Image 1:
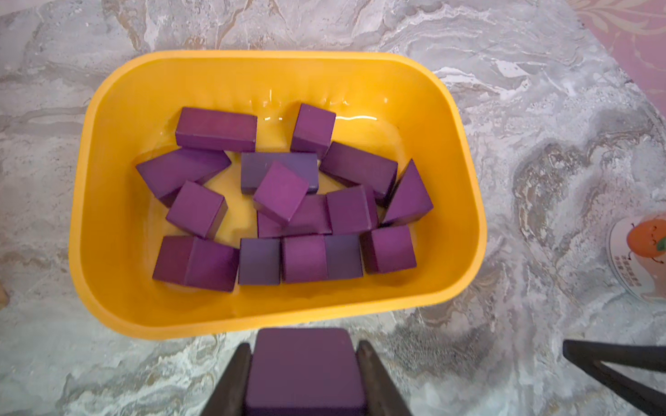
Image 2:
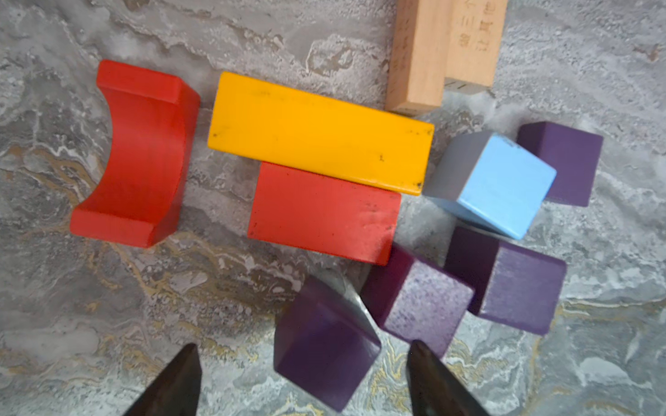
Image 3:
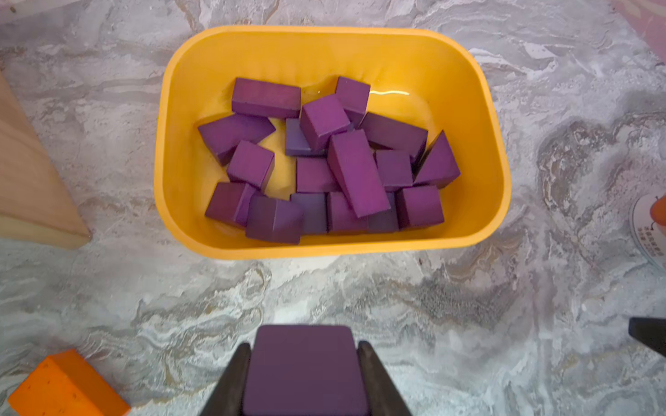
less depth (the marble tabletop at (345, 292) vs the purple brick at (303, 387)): the purple brick
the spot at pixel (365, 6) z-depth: 33 centimeters
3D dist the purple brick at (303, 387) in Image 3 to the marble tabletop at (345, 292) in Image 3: 18 centimeters
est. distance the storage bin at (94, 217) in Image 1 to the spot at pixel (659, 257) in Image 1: 41 centimeters
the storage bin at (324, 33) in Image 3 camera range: 23 centimeters
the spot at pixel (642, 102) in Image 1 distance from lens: 37 centimeters
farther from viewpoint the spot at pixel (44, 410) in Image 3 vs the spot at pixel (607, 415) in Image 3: the spot at pixel (607, 415) in Image 3
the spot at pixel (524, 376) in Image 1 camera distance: 26 centimeters
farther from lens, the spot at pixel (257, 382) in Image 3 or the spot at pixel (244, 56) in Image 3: the spot at pixel (244, 56) in Image 3
